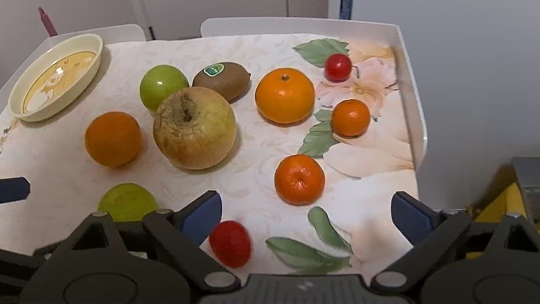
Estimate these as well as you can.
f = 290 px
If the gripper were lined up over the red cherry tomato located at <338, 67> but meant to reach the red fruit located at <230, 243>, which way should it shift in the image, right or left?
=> left
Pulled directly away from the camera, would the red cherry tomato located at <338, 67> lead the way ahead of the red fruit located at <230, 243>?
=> yes
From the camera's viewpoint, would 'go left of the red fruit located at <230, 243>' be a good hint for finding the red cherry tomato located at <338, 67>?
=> no
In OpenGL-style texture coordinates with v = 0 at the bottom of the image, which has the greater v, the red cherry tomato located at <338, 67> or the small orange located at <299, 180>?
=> the red cherry tomato
